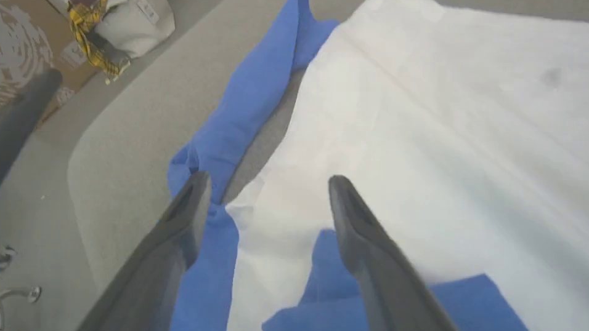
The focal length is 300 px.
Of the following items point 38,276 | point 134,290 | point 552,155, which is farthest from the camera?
point 38,276

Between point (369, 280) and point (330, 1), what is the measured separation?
1.193ft

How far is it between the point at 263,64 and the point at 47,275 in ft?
3.895

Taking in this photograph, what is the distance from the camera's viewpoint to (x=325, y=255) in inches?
7.09

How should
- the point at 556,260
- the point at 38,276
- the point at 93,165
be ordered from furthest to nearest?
1. the point at 38,276
2. the point at 93,165
3. the point at 556,260

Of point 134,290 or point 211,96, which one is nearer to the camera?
point 134,290

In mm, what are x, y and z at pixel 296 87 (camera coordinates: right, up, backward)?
(2, 74, -287)

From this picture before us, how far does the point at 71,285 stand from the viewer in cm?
90.8

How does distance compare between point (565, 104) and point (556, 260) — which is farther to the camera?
point (565, 104)

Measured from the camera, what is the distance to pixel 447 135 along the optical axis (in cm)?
20.8

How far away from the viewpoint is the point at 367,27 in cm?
29.3

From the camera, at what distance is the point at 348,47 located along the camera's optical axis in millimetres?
276

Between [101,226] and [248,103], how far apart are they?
0.669 feet

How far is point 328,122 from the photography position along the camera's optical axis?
244 mm

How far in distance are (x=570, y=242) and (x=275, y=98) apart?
214mm

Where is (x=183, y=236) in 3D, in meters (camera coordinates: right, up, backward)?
(-0.029, -0.019, -0.079)

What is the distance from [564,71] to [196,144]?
0.860ft

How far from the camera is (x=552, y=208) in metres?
0.168

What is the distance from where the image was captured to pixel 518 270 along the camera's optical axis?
159 mm

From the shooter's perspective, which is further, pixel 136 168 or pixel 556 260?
pixel 136 168

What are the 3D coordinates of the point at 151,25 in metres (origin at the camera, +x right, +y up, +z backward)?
(-0.715, 0.709, -1.433)

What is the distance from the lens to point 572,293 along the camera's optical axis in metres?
0.148

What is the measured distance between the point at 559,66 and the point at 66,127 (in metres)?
1.972
